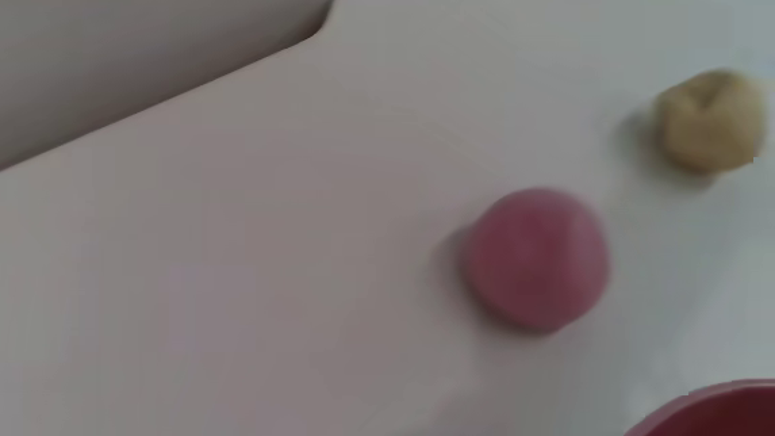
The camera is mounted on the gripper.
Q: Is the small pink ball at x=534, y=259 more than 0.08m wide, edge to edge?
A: no
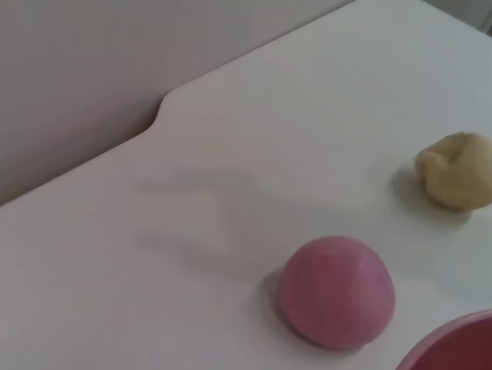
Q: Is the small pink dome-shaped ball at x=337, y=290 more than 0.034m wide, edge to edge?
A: yes
